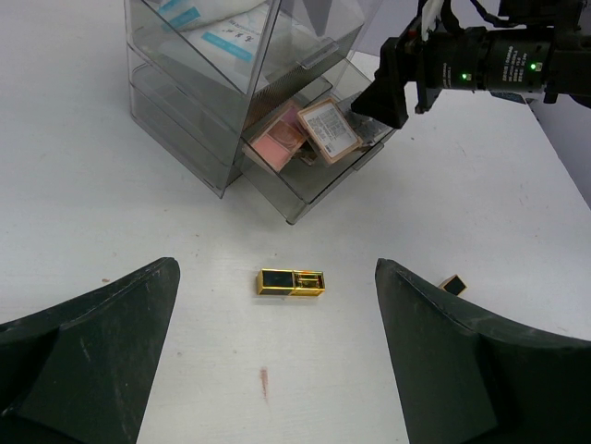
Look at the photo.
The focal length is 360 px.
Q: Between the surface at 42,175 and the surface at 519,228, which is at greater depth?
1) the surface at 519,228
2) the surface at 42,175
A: 1) the surface at 519,228
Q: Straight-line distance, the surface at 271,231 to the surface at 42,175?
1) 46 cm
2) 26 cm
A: 2) 26 cm
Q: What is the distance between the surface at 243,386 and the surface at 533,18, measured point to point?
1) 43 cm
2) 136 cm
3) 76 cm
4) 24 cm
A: 1) 43 cm
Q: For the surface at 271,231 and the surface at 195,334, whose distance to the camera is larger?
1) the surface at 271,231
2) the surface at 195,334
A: 1) the surface at 271,231
